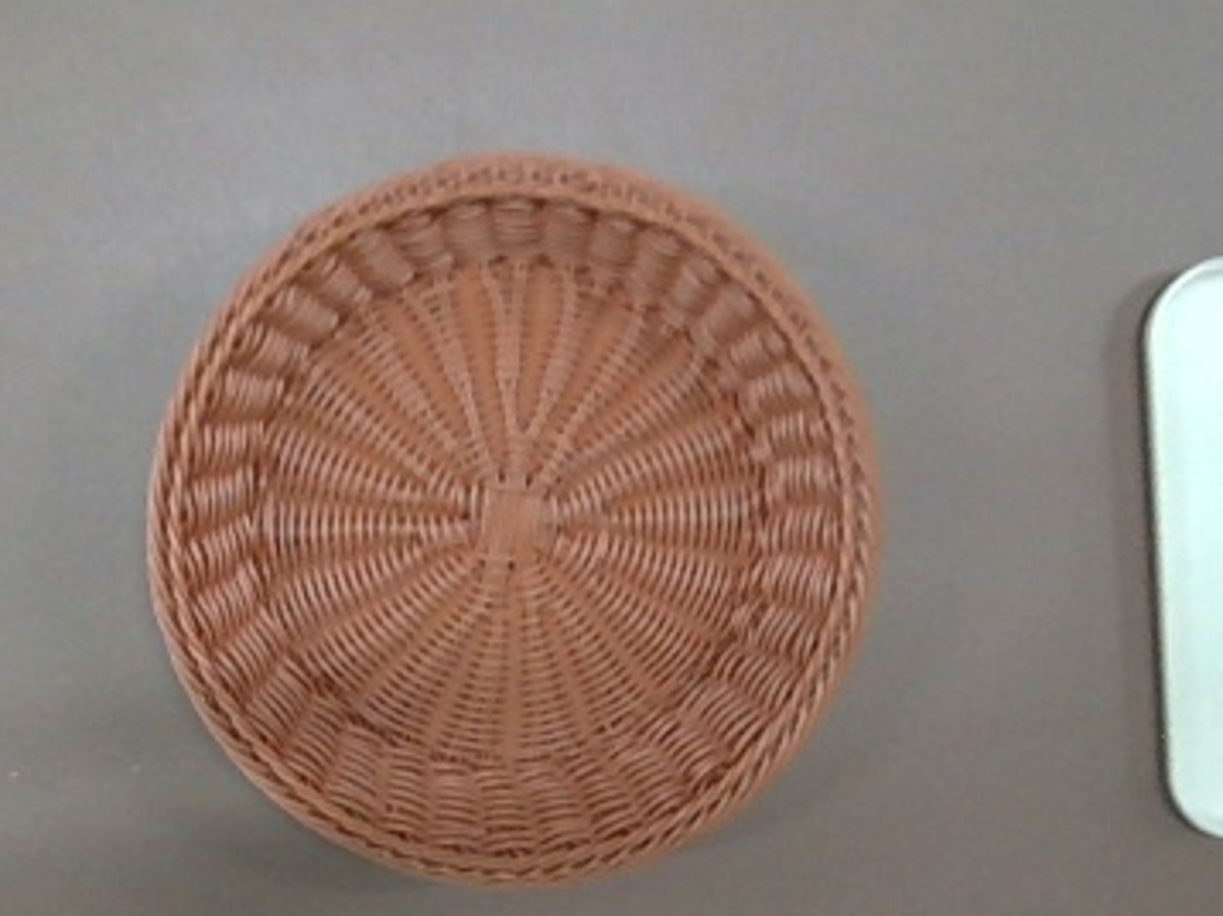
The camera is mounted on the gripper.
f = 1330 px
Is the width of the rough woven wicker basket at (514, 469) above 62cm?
No.

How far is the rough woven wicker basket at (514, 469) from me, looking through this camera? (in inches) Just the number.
22.5

